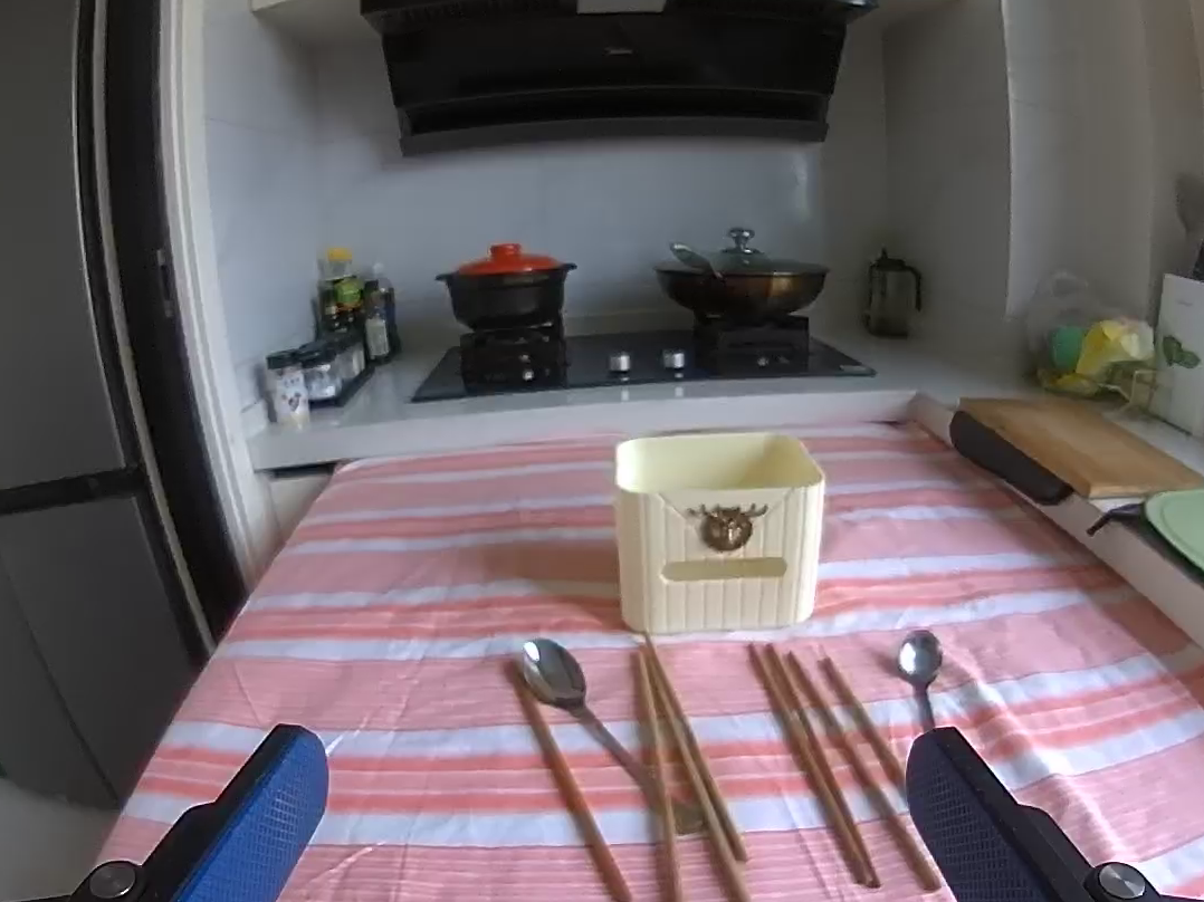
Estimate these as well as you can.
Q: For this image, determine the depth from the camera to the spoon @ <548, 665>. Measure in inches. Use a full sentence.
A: In camera coordinates, the spoon @ <548, 665> has a depth of 19.3 inches.
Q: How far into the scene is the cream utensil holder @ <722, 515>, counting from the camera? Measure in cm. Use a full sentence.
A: The cream utensil holder @ <722, 515> is at a depth of 50.0 centimetres.
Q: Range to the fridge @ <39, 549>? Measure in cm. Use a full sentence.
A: Measured from the camera, the fridge @ <39, 549> is 90.0 centimetres away.
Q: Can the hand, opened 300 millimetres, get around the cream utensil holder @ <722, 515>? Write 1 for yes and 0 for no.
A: 1
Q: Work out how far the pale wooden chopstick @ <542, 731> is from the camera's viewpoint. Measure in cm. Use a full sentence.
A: Along the camera's viewing axis, the pale wooden chopstick @ <542, 731> is 44.9 centimetres out.
